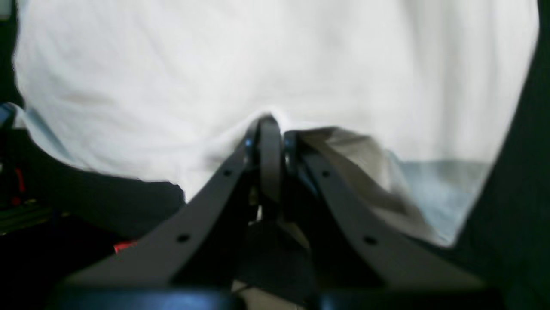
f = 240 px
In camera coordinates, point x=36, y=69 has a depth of 0.378 m.
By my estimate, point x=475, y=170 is 0.134 m from the camera.
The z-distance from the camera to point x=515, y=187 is 0.127 m.
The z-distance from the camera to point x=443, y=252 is 0.147 m.
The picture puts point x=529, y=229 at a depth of 0.127 m.
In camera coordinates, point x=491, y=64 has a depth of 0.122 m.
